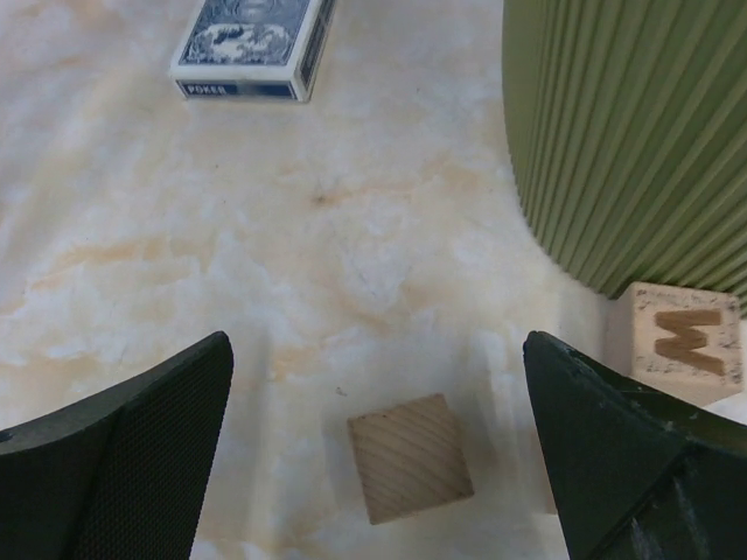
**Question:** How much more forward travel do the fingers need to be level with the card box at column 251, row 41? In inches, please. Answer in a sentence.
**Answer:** The gripper's remaining advance to be level with the card box at column 251, row 41 is 6 in.

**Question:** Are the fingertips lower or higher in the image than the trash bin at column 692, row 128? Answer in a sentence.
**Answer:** In the image, the fingertips appear lower than the trash bin at column 692, row 128.

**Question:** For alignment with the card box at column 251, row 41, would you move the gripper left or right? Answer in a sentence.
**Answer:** Relative to the end effector, the card box at column 251, row 41 falls on the left.

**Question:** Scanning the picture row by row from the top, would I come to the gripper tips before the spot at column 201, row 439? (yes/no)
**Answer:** Yes.

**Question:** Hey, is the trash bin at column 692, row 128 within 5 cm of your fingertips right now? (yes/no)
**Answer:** No

